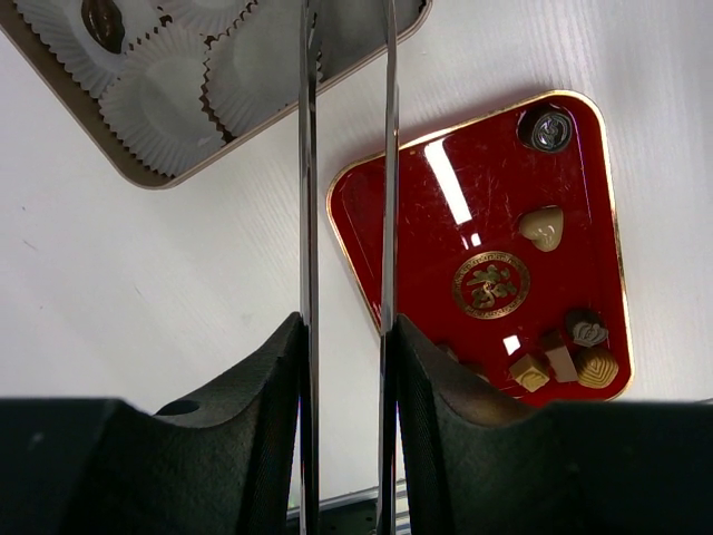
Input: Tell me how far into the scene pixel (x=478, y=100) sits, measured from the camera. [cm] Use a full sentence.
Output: As far as I can tell, pixel (x=478, y=100) is 25.8 cm from the camera.
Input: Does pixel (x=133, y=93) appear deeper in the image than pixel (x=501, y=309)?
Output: no
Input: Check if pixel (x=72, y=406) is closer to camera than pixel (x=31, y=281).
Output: yes
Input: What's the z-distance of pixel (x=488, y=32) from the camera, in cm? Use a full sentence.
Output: The depth of pixel (x=488, y=32) is 24.2 cm.
